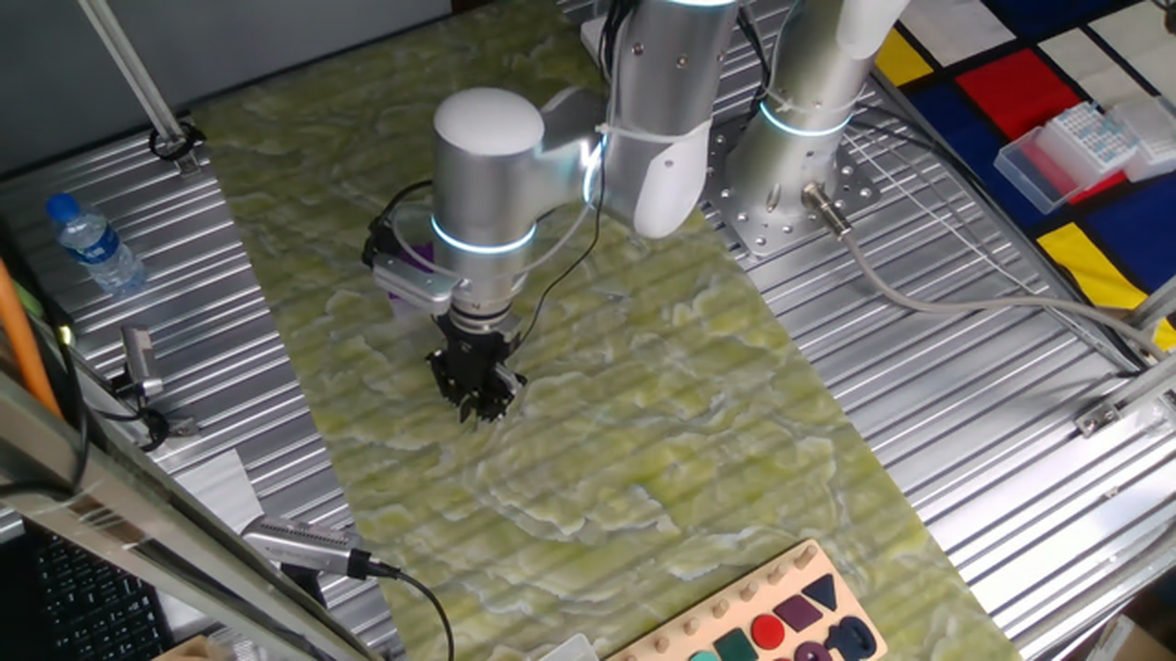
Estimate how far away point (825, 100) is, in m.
1.025
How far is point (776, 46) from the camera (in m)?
1.030
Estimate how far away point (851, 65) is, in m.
0.978
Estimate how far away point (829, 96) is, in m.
1.020
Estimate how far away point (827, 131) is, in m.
1.081
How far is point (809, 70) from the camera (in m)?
0.994
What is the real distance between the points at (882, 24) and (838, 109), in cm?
13.1
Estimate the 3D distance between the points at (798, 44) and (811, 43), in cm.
2.0
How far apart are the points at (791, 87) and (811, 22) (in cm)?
9.1
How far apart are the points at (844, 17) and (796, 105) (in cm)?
15.3
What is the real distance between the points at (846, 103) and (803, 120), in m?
0.053
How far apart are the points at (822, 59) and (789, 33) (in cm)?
5.5
